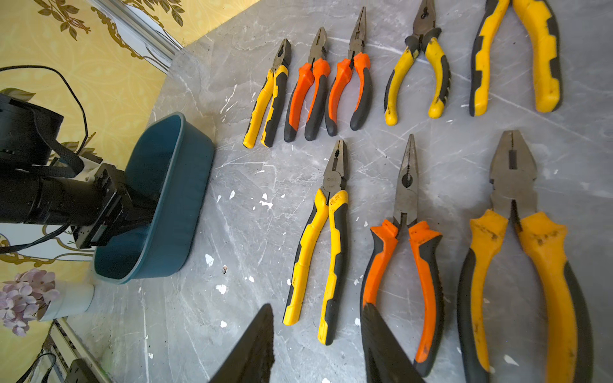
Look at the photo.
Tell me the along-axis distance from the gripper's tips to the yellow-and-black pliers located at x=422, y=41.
~20.1 centimetres
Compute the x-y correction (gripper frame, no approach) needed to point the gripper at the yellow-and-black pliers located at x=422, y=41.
11.0 centimetres right, then 11.9 centimetres up
